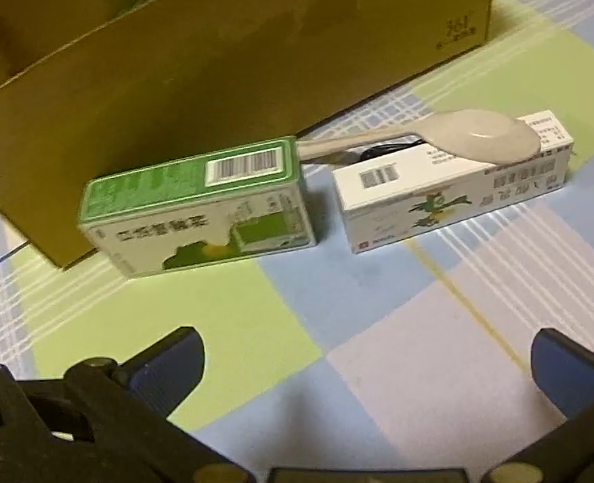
* **measured distance the white plastic spoon at (x=476, y=135) to the white carton at (x=441, y=198) (centimeters):** 3.5
* **Euclidean the green carton at (x=204, y=203)–the open cardboard box at (x=238, y=47) (centimeters):** 7.9
* **depth reading for the open cardboard box at (x=238, y=47) (centimeters):** 23.8
* **the green carton at (x=204, y=203) distance to camera (centimeters):** 23.4
* **range to the spot at (x=566, y=234) (centimeters):** 24.3
